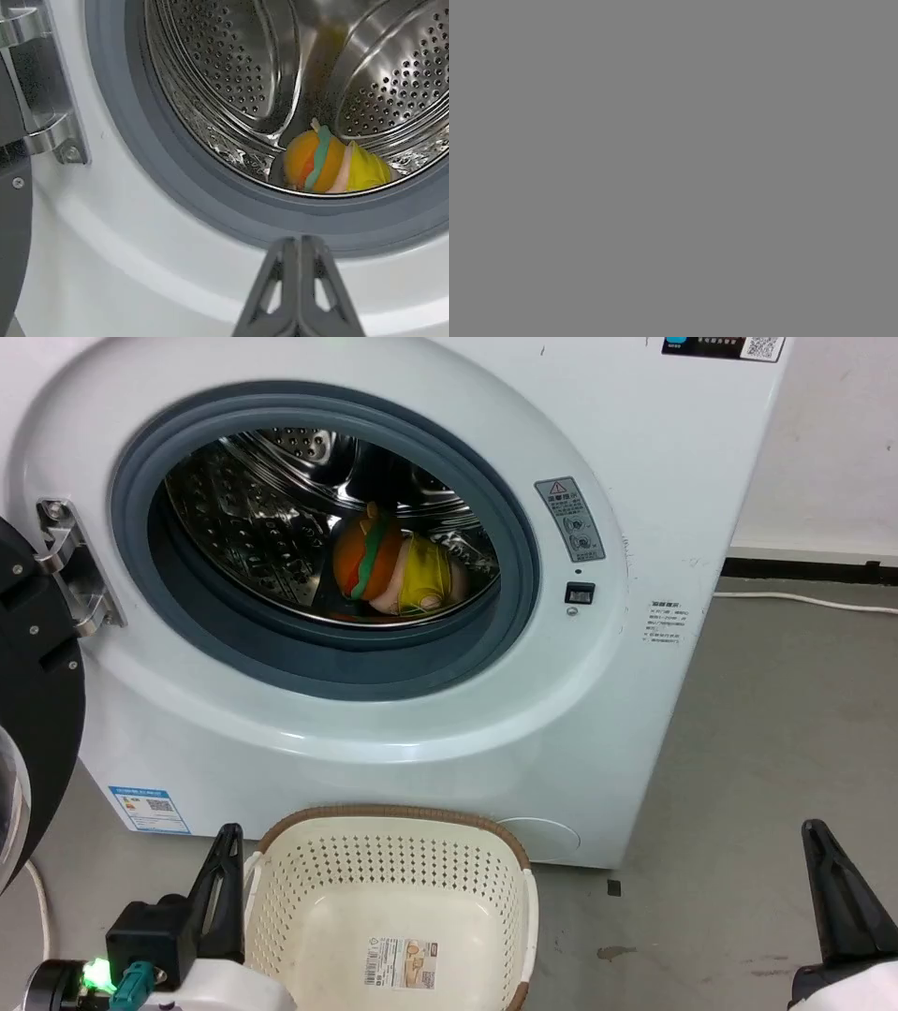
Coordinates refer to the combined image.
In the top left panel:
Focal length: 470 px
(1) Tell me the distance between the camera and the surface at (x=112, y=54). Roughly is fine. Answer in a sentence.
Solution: The distance between the lens and the surface at (x=112, y=54) is 14 in.
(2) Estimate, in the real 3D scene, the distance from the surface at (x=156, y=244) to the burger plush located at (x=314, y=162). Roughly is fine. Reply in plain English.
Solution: Straight-line distance, the surface at (x=156, y=244) to the burger plush located at (x=314, y=162): 9 in.
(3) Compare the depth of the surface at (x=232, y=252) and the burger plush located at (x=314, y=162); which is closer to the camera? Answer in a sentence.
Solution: In this photo, of the surface at (x=232, y=252) and the burger plush located at (x=314, y=162), the one closer to the camera is the surface at (x=232, y=252).
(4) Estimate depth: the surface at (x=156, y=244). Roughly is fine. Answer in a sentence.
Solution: Looking through the camera, the surface at (x=156, y=244) is about 17 in away.
